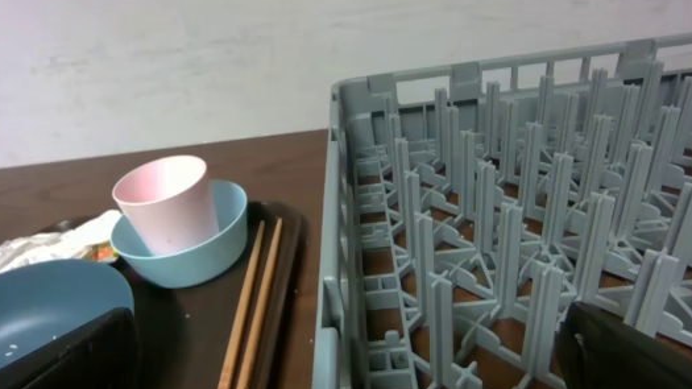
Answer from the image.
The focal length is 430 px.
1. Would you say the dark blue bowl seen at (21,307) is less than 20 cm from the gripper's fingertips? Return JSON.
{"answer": false}
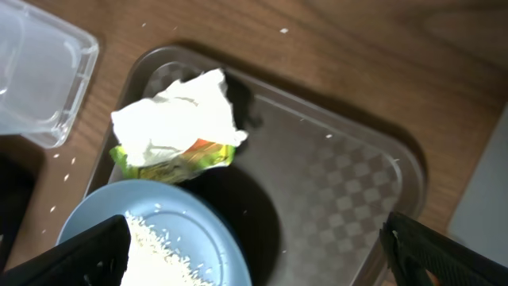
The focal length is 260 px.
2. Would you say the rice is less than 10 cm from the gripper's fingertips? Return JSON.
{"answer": false}
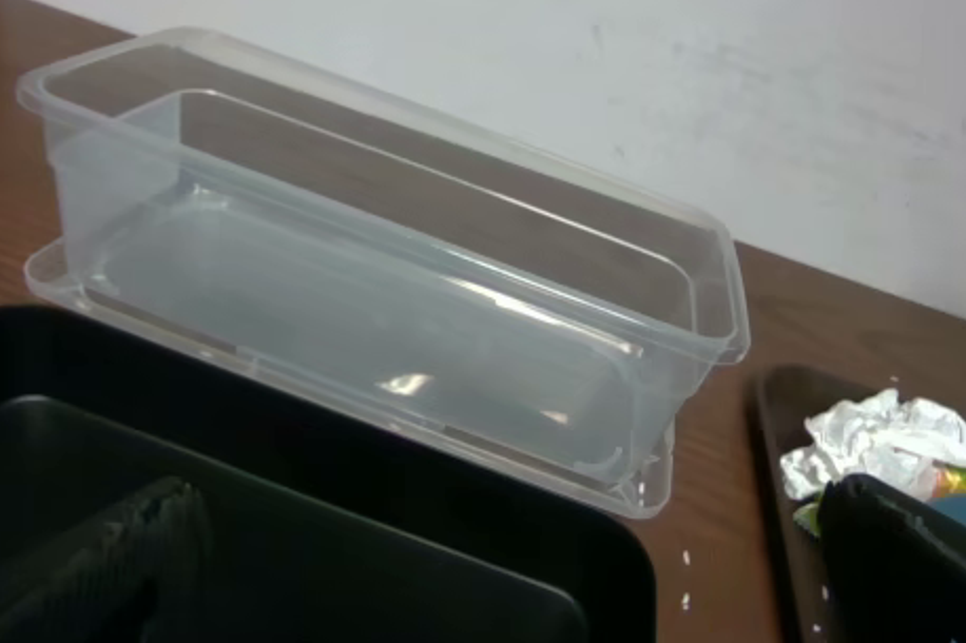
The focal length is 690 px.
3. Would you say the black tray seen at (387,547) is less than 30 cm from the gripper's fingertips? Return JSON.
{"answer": true}
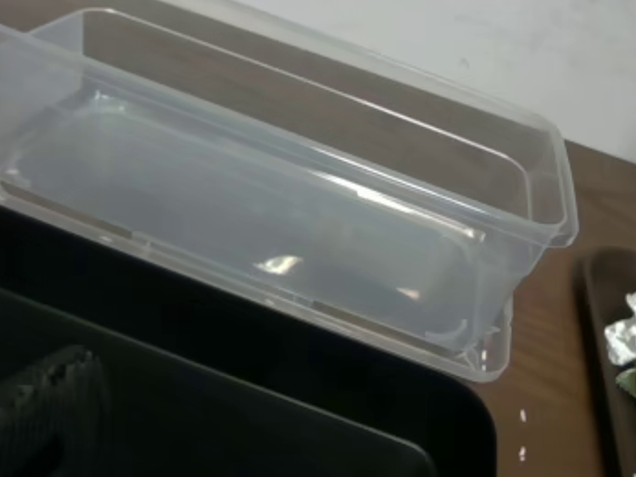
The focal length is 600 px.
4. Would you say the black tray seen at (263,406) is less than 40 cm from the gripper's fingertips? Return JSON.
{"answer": true}
